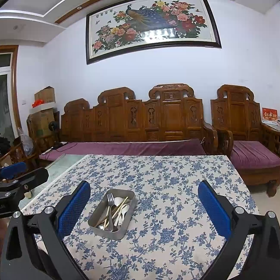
Operator: From this vantage point, how far off is the tray located at (x=110, y=233) in centimeters?
Robot: 32 cm
Operator: For this image, determine the depth of the spot at (x=93, y=229). (in centimeters)
Robot: 35 cm
Operator: Checking: how far is the tray located at (x=110, y=233) from the spot at (x=146, y=220) in centimeters?
Robot: 14 cm
Operator: What's the distance to the spot at (x=177, y=161) from the camera position in centimeters?
Robot: 79 cm
Operator: The spot at (x=234, y=116) is further than the spot at (x=146, y=220) by how much in centimeters?
Robot: 82 cm
